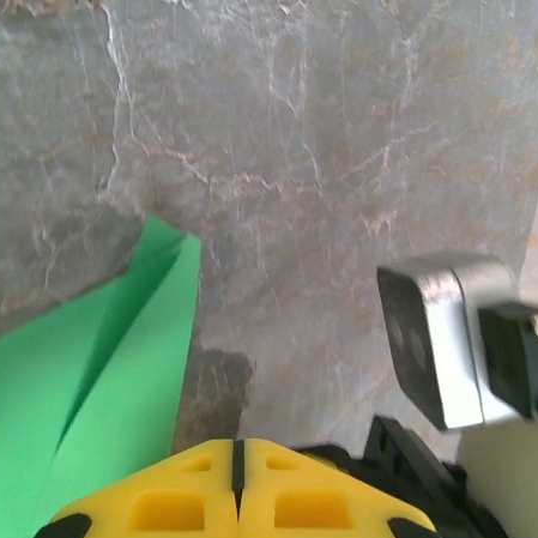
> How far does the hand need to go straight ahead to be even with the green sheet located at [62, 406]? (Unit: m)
About 0.017m, forward only.
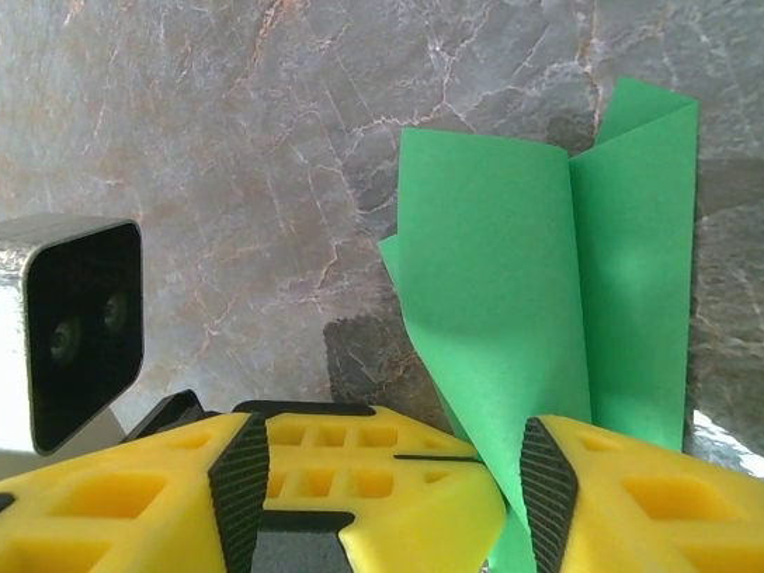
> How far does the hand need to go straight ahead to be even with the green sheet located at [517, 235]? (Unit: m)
About 0.012m, forward only.
